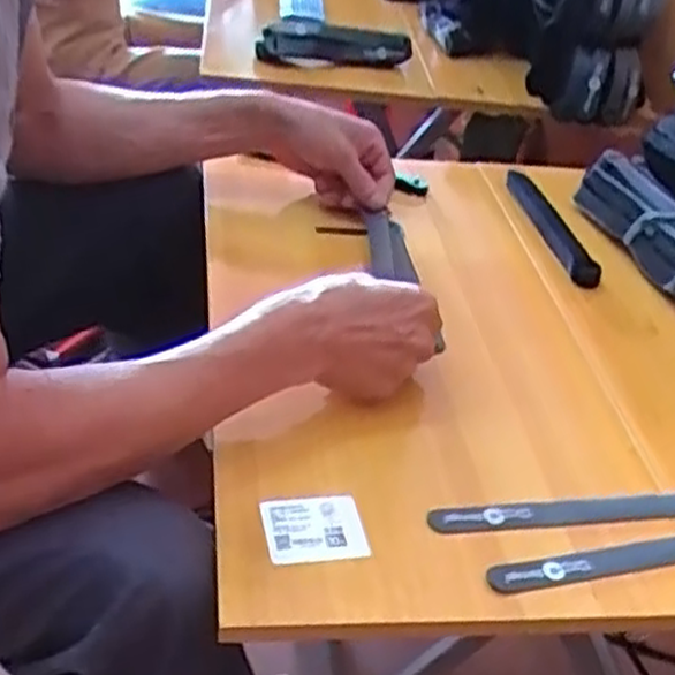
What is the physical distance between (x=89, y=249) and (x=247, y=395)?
50.5 cm

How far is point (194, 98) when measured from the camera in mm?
866

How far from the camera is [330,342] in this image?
1.909 feet

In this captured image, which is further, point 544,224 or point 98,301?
point 98,301

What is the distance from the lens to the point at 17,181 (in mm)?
831

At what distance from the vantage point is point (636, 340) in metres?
0.773

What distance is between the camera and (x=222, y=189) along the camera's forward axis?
0.895 metres

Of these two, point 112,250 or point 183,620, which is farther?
point 112,250

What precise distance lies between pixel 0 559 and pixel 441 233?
55.0 cm

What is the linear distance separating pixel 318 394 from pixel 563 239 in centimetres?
35.9

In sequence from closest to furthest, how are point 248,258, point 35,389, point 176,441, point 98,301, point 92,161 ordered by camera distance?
point 35,389, point 176,441, point 92,161, point 248,258, point 98,301

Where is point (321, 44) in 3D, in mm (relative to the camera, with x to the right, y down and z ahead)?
(-21, -381, 1201)

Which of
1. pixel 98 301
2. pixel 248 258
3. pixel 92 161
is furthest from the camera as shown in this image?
pixel 98 301

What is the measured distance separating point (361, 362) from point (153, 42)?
3.064ft

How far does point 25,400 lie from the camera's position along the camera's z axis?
0.466 metres

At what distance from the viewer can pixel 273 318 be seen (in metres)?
0.565

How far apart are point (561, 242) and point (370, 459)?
360mm

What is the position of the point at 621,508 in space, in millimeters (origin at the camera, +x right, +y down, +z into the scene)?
(184, 111, 579)

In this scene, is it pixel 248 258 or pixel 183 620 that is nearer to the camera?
pixel 183 620

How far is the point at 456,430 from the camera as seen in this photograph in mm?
658

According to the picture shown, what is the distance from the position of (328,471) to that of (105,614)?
174 millimetres

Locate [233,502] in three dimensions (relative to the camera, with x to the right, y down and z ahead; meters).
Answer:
(-0.064, 0.102, 0.546)

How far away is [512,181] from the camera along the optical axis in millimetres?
966
